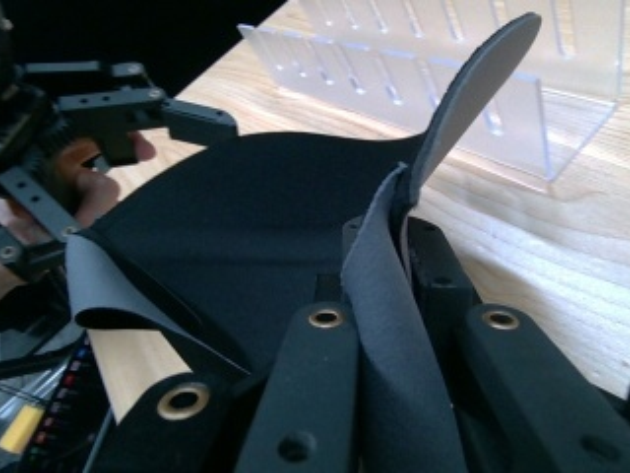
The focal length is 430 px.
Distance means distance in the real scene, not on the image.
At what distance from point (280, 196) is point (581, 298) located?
0.465 ft

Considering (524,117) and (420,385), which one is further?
(524,117)

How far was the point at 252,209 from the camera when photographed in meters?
0.20

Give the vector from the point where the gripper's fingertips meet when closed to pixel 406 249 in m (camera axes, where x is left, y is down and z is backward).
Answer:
(-0.002, -0.004, 0.016)

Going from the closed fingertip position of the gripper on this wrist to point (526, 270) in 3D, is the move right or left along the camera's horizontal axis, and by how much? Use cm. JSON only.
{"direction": "right", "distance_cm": 8.3}

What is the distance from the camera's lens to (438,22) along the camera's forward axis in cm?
28.5

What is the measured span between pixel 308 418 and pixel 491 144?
0.716ft

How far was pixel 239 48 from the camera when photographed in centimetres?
53.8

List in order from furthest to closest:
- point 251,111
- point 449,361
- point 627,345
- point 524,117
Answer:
1. point 251,111
2. point 524,117
3. point 627,345
4. point 449,361

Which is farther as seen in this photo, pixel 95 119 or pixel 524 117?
pixel 95 119

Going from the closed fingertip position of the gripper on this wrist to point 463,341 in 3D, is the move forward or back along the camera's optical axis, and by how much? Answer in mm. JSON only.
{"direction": "back", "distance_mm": 41}

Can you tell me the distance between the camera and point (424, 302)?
8.1 centimetres

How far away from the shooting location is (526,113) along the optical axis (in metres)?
0.19

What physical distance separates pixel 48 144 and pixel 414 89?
19.5 centimetres

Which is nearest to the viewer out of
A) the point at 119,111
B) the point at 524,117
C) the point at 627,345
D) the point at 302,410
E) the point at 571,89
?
the point at 302,410

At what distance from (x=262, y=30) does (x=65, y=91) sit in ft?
0.59

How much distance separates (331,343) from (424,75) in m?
0.21

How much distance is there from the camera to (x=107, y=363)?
307mm

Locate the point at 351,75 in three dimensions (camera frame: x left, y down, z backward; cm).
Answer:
(-2.6, -11.4, -30.2)

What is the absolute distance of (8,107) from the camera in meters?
0.20

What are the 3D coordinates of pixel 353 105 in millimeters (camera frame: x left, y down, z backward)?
(-31, -103, -334)

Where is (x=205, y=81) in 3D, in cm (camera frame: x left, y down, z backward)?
(13.0, -18.6, -52.6)

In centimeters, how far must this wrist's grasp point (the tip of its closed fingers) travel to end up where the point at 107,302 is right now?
10.2

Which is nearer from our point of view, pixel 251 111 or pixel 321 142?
pixel 321 142

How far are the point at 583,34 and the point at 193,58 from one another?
0.75 m

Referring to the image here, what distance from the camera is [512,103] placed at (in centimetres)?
19.2

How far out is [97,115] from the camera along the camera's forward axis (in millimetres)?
216
